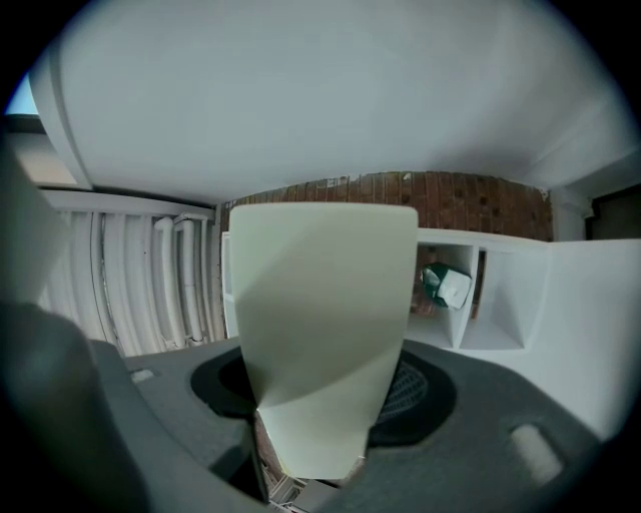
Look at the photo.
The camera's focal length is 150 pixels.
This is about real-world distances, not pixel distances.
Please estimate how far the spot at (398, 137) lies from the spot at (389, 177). 24.4 centimeters
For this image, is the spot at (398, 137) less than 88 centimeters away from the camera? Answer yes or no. Yes
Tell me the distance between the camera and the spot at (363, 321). Around 6.1 centimeters.
